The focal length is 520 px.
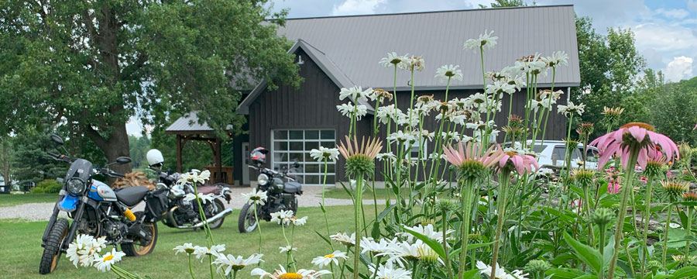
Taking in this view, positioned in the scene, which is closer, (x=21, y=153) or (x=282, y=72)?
(x=282, y=72)

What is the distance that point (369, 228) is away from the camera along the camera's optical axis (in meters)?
6.14

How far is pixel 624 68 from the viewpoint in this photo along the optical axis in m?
23.7

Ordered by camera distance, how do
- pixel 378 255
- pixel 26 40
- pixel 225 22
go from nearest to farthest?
pixel 378 255, pixel 26 40, pixel 225 22

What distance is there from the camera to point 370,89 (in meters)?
2.28

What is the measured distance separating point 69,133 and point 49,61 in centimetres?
295

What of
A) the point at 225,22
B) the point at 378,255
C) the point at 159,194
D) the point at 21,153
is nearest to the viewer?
the point at 378,255

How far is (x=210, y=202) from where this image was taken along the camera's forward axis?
284 inches

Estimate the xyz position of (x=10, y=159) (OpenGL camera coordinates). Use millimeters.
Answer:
(-16580, -969, -25547)

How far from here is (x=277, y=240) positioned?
21.5ft

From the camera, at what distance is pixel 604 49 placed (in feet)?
79.2

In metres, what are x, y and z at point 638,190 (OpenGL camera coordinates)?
(1.73, -0.30, -3.11)

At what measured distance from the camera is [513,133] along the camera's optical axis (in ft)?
8.48

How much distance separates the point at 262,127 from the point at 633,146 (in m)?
15.8

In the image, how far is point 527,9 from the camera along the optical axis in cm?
1833

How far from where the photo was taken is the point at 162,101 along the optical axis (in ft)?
46.1

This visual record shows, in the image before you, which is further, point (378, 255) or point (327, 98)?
point (327, 98)

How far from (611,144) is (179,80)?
50.0ft

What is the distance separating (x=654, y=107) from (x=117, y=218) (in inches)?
1029

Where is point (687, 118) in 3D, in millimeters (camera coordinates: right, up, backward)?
(14148, 889, -21750)

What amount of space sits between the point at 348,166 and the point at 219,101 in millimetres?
14955

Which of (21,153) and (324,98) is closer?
(324,98)

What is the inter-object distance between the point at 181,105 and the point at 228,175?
4.46m
